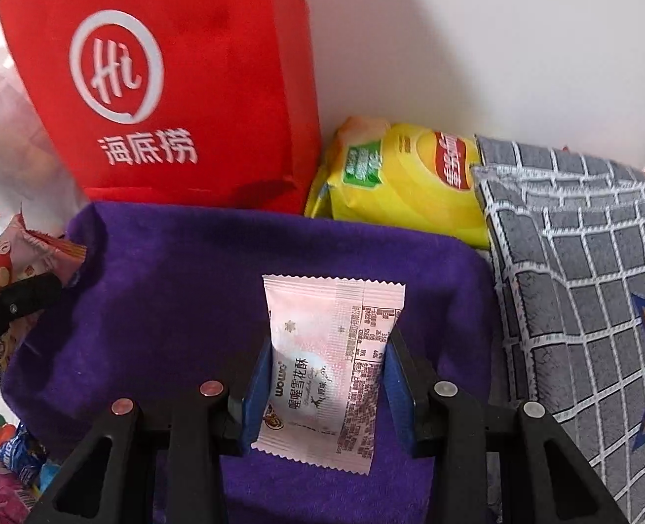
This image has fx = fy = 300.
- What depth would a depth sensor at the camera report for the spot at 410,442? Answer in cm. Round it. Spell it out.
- Six centimetres.
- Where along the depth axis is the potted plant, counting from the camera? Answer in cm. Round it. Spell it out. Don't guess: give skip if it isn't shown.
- skip
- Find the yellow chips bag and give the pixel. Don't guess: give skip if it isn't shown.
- 401,180
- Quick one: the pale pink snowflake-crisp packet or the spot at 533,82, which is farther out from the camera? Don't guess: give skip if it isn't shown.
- The spot at 533,82.
